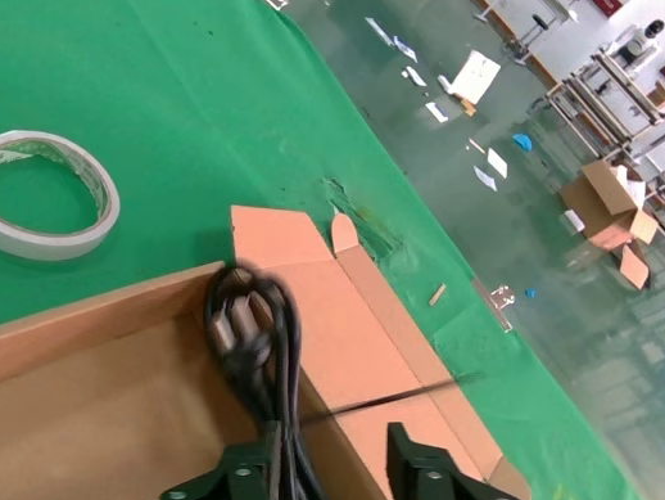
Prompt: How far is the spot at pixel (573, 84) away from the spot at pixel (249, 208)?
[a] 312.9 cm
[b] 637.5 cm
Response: [b] 637.5 cm

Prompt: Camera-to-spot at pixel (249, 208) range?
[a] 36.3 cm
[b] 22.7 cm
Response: [a] 36.3 cm

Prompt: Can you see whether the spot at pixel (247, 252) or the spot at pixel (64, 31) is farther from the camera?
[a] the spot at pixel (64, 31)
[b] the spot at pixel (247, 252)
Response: [a] the spot at pixel (64, 31)

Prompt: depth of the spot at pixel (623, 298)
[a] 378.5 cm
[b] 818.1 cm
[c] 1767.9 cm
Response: [a] 378.5 cm

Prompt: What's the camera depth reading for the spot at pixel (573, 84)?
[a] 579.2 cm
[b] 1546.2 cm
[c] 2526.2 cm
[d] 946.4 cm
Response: [a] 579.2 cm

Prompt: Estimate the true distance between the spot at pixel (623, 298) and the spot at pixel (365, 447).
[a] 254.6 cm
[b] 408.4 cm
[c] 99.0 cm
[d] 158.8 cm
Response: [b] 408.4 cm

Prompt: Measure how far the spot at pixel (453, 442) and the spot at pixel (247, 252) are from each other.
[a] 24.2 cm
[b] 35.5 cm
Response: [a] 24.2 cm

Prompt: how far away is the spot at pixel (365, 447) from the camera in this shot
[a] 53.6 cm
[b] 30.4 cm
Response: [b] 30.4 cm

